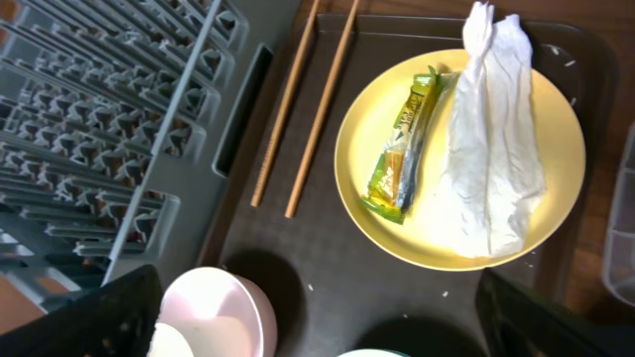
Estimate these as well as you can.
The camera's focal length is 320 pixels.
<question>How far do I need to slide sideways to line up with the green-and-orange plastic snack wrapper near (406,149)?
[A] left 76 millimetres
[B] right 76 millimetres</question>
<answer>B</answer>
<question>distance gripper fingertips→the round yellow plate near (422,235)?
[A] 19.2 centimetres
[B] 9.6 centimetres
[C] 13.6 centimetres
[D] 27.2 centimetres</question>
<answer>A</answer>
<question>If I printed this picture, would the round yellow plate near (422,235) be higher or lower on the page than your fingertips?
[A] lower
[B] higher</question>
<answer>B</answer>
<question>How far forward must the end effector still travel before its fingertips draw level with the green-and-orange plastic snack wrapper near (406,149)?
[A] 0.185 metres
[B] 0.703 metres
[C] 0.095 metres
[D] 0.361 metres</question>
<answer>A</answer>
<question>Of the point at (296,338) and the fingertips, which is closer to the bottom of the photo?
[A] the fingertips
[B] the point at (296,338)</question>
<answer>B</answer>
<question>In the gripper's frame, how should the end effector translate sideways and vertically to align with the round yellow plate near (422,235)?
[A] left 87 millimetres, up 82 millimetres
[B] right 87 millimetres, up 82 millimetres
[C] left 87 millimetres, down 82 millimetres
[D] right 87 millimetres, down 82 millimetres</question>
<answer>D</answer>
